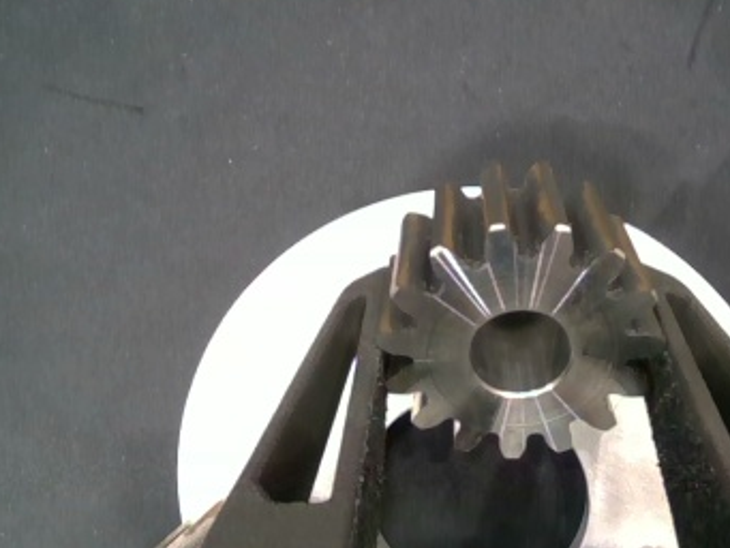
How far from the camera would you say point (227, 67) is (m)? roughly 0.163 meters
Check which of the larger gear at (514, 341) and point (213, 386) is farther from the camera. point (213, 386)
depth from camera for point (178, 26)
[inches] roughly 6.5 inches
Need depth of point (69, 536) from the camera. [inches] roughly 7.1 inches
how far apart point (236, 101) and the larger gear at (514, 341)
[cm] roughly 9.2 centimeters
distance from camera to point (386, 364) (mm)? roughly 102 millimeters
